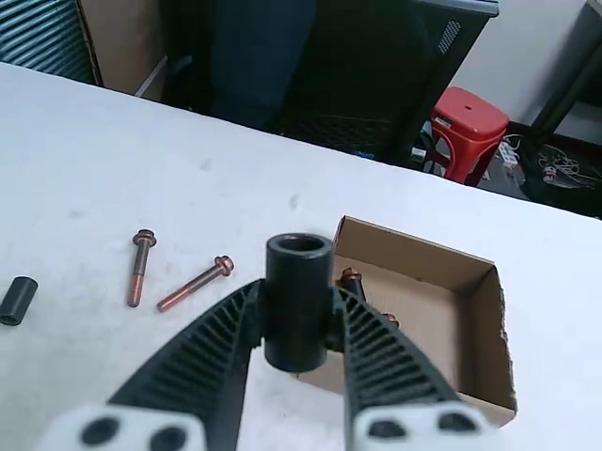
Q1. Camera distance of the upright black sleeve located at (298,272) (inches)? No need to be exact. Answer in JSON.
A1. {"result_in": 5}

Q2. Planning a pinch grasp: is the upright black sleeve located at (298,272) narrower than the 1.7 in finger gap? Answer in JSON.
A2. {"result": true}

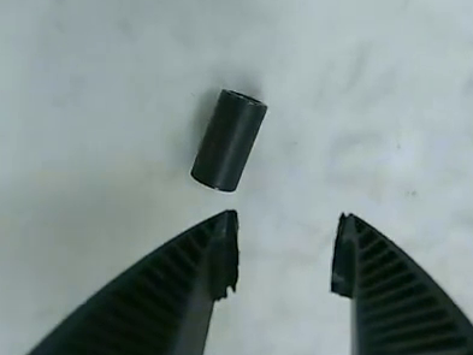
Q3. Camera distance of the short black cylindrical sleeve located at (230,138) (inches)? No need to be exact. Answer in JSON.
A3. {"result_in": 7}

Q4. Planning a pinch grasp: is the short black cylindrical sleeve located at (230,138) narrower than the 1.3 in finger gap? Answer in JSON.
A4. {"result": true}

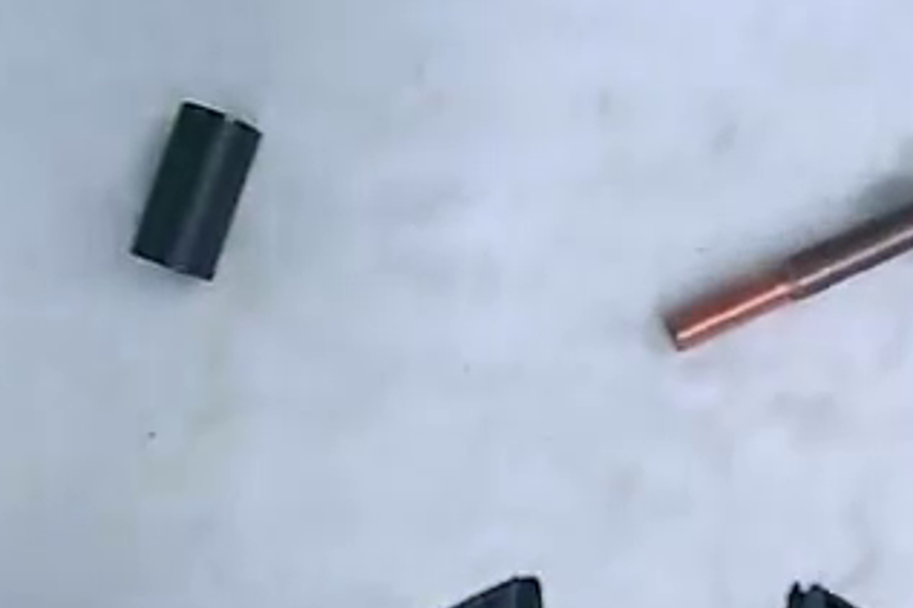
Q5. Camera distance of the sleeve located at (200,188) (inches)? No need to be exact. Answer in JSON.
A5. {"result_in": 10}

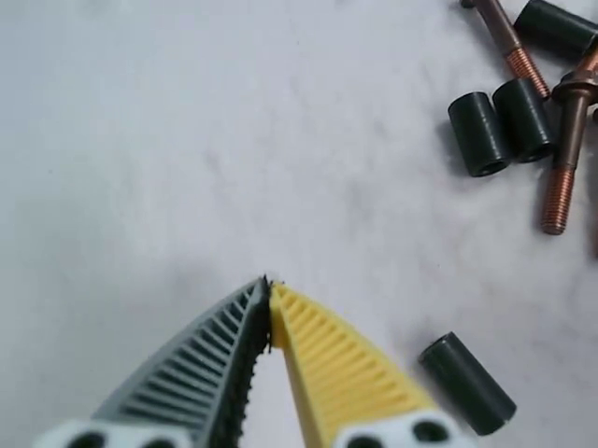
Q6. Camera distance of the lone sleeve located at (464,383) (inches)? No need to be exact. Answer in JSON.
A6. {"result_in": 6}

